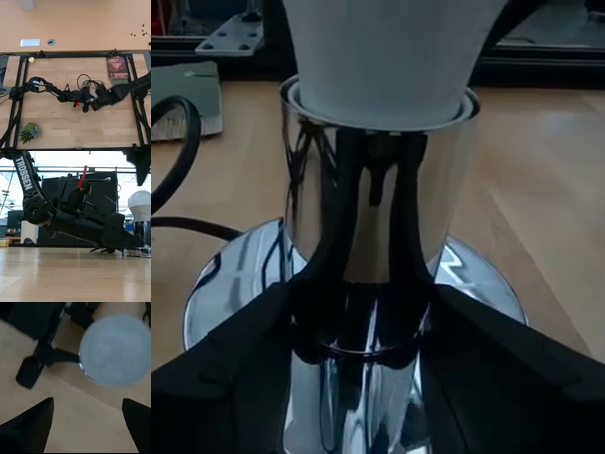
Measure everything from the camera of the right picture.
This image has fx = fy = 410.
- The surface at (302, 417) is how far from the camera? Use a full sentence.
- Seen from the camera, the surface at (302, 417) lies at a depth of 96 mm.
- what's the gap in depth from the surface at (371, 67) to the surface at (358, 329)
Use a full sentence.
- How much farther the surface at (358, 329) is than the surface at (371, 67) from the camera: 27 mm.
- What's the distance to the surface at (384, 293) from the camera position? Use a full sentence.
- Along the camera's viewing axis, the surface at (384, 293) is 90 mm out.
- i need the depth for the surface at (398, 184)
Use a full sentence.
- The surface at (398, 184) appears at a camera distance of 78 mm.
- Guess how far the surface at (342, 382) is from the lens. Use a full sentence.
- The distance between the lens and the surface at (342, 382) is 96 mm.
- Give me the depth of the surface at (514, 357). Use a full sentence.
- The surface at (514, 357) is at a depth of 71 mm.
